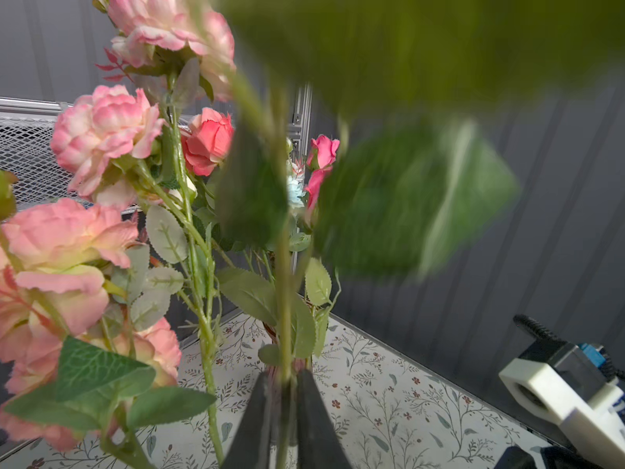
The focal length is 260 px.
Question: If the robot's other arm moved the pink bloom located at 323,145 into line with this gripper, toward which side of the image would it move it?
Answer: left

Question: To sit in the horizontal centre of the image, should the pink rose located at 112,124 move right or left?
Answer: right

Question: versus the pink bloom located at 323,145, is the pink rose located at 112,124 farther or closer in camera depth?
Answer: closer

